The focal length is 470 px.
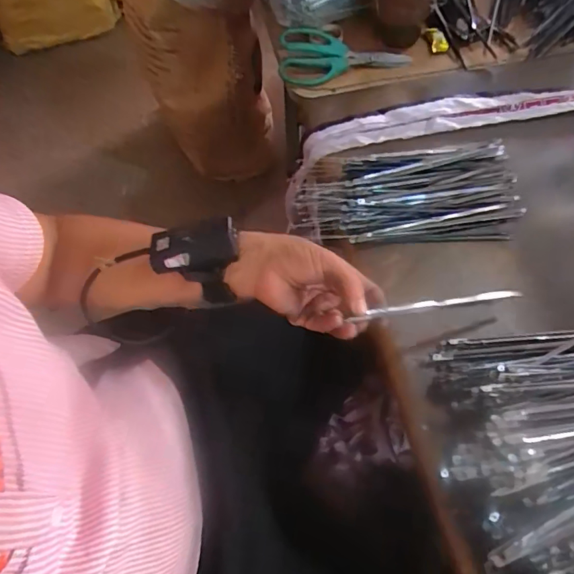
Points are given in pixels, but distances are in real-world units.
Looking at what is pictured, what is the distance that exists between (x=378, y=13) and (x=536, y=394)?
0.532 metres

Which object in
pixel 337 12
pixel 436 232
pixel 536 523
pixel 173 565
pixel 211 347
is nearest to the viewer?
pixel 536 523

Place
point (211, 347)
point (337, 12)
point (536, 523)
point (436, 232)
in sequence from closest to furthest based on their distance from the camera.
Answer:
point (536, 523) < point (436, 232) < point (211, 347) < point (337, 12)

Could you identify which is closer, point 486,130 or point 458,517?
point 458,517

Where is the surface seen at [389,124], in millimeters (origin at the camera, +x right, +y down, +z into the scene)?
(129, -204, 590)

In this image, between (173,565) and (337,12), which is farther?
(337,12)

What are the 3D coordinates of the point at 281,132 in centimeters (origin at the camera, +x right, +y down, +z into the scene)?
(-1.8, -49.8, 150.9)

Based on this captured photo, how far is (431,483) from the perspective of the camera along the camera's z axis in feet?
1.350

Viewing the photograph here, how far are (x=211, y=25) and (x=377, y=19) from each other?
1.488 feet

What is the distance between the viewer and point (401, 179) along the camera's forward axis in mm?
533

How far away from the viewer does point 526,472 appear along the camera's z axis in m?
0.351

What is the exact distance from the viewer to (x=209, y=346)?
59.4cm

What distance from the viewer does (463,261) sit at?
1.656ft

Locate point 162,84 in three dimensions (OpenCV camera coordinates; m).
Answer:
(-0.291, -0.474, 1.097)

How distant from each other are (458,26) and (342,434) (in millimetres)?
740

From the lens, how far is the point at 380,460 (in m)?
0.937

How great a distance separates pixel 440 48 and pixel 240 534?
2.257ft

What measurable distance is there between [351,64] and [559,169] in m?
0.305

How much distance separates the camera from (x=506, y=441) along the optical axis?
0.363 m

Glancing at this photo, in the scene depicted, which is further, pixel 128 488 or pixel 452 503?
pixel 452 503

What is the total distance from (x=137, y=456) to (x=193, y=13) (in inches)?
35.53

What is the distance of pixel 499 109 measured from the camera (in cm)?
61.1

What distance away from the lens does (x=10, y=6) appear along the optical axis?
1.447m
